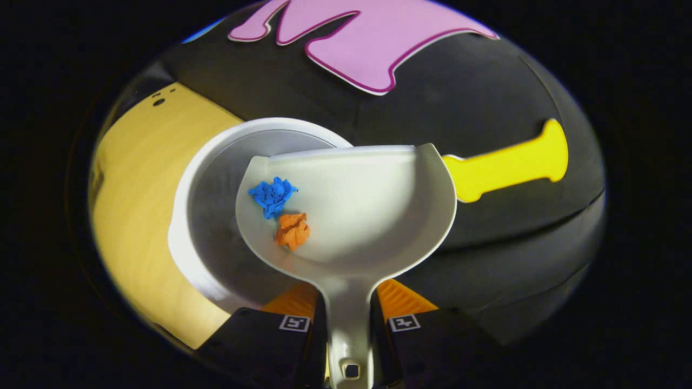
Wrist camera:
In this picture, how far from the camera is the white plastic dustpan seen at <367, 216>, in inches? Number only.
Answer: 6.7
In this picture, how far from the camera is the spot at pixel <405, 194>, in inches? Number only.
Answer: 6.8
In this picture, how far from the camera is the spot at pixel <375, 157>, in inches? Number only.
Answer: 7.0
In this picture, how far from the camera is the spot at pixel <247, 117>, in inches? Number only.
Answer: 10.6
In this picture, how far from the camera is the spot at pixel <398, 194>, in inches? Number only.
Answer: 6.8
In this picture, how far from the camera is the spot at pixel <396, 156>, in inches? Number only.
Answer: 7.0
